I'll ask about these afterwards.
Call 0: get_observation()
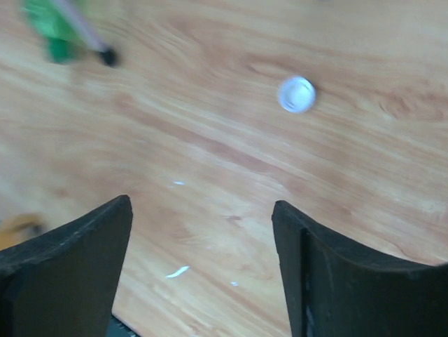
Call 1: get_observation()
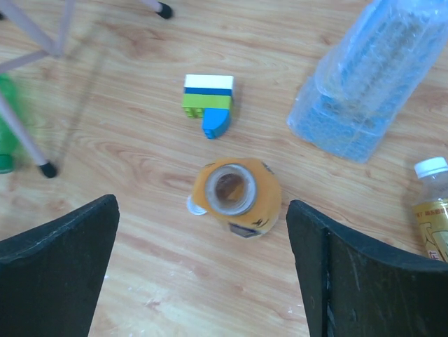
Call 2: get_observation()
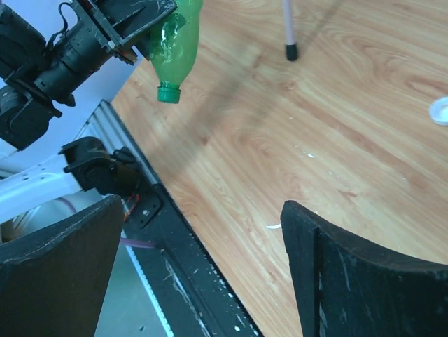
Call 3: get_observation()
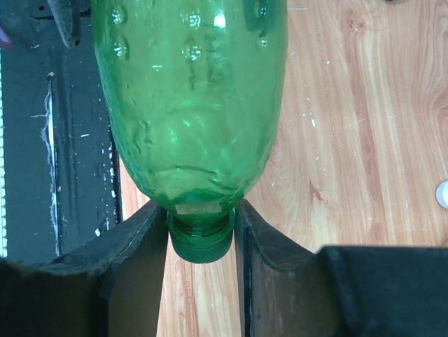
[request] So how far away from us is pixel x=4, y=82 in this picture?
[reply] 32.0 centimetres
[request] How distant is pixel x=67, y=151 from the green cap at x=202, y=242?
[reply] 25.5 centimetres
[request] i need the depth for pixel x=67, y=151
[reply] 31.6 centimetres
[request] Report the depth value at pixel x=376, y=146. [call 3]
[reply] 32.3 centimetres
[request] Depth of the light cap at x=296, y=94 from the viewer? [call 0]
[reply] 27.4 centimetres
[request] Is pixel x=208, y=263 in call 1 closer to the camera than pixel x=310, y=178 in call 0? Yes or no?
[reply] no
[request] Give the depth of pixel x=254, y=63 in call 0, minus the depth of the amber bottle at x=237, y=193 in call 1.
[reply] 11.0 centimetres
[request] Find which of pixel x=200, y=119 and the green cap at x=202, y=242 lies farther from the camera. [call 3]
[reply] the green cap at x=202, y=242
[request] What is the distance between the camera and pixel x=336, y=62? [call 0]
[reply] 26.8 centimetres
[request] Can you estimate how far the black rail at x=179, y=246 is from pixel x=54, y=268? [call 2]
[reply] 43.0 centimetres
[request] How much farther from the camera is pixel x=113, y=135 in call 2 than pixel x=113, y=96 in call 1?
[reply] 26.0 centimetres
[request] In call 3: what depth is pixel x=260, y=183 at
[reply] 31.7 centimetres
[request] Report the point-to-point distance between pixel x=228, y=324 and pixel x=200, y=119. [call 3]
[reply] 27.7 centimetres
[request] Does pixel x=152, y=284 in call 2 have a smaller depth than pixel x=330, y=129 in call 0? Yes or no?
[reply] no
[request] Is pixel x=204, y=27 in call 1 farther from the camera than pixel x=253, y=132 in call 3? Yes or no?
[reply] yes
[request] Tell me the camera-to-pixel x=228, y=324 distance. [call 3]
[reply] 30.2 centimetres
